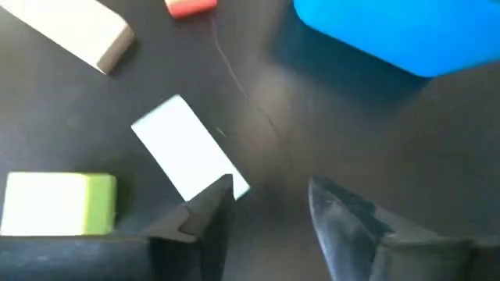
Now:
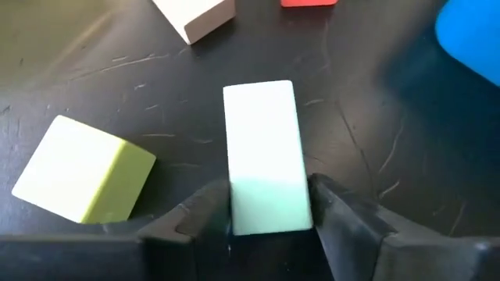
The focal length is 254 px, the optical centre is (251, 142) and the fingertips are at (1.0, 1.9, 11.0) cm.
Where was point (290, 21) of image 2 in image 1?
[182, 26]
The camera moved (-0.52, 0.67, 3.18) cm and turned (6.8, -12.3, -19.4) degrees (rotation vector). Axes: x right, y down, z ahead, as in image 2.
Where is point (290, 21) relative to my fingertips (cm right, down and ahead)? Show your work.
In image 1: (182, 26)
Lens distortion: small
With the camera's turn undone = (182, 26) rotated by (-6.8, 12.3, 19.4) degrees = (273, 56)
Shift in y = 56 - 21 = 35 px
Pixels from centre = 56 - 142 = -86 px
Depth = (focal length * move down - pixels from centre * move ahead) / shift = (254 * 0.67 - (-86) * 3.18) / 35 = (170.18 - (-273.48)) / 35 = 443.66 / 35 = 12.7 cm
Right of the camera = (x - centre x) * depth / focal length = (290 - 251) * 12.7 / 254 = 1.9 cm
Down from the camera = (y - centre y) * depth / focal length = (21 - 142) * 12.7 / 254 = -6.0 cm
Offset = (right, down, depth) - fingertips = (1.9, -6.0, 12.7) - (1.0, 1.9, 11.0) = (0.9, -7.9, 1.7) cm
Would the fingertips close on that exact spot? no
